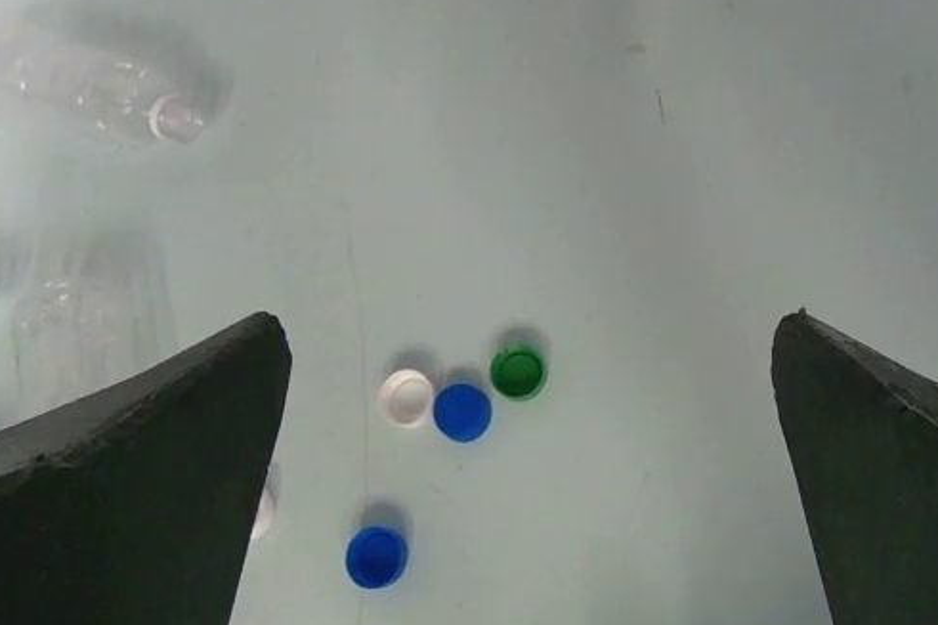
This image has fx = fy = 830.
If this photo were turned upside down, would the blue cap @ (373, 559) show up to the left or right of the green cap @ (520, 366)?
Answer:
right
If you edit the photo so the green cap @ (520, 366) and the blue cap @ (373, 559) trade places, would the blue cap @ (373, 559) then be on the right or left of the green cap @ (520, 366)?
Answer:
right
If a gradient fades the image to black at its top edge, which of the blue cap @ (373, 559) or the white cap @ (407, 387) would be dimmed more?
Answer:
the white cap
